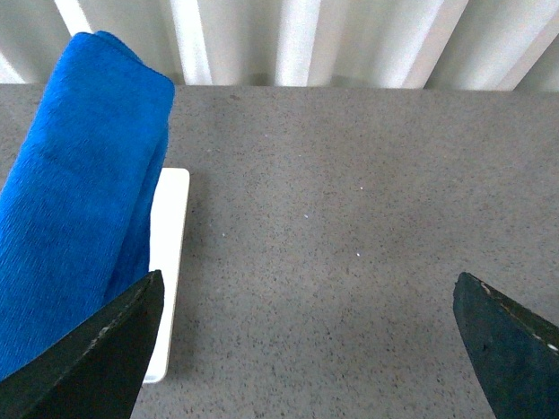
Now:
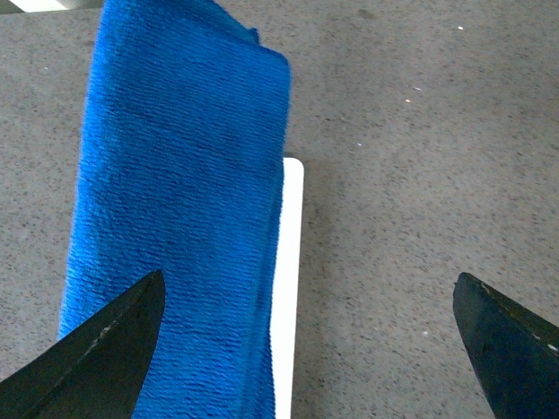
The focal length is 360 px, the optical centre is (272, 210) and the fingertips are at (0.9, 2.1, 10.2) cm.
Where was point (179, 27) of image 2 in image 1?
[112, 52]
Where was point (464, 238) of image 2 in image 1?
[298, 216]
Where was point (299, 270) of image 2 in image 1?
[182, 241]
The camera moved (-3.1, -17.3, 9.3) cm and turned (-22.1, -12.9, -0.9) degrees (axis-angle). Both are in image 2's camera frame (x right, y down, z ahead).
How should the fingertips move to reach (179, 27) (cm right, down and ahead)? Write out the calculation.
In image 1: (112, 52)
Lens distortion: small
Without the rotation = (112, 52) rotated by (22.1, 12.9, 0.9) degrees = (175, -137)
Parallax in y = -137 - 27 = -164 px
Pixels from centre = -137 - 210 = -347 px
Depth = (focal length · move down - pixels from centre · move ahead) / parallax = (360 · (-17.3) - (-347) · 9.3) / (-164) = (-6228 - (-3227.1)) / (-164) = -3000.9 / (-164) = 18.3 cm
Right of the camera = (x - centre x) · depth / focal length = (179 - 272) · 18.3 / 360 = -4.7 cm
Down from the camera = (y - centre y) · depth / focal length = (27 - 210) · 18.3 / 360 = -9.3 cm
From the fingertips = (right, down, depth) - fingertips = (-4.7, -9.3, 18.3) - (0.9, 2.1, 10.2) = (-5.6, -11.4, 8.1) cm
Between the fingers? no
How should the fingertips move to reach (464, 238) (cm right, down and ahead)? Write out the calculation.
In image 1: (298, 216)
Lens distortion: small
Without the rotation = (298, 216) rotated by (22.1, 12.9, 0.9) degrees = (390, 68)
Parallax in y = 68 - 238 = -170 px
Pixels from centre = 68 - 210 = -142 px
Depth = (focal length · move down - pixels from centre · move ahead) / parallax = (360 · (-17.3) - (-142) · 9.3) / (-170) = (-6228 - (-1320.6)) / (-170) = -4907.4 / (-170) = 28.9 cm
Right of the camera ≈ 15.6 cm
Down from the camera ≈ 2.2 cm
From the fingertips = (right, down, depth) - fingertips = (15.6, 2.2, 28.9) - (0.9, 2.1, 10.2) = (14.7, 0.1, 18.7) cm
Between the fingers? no
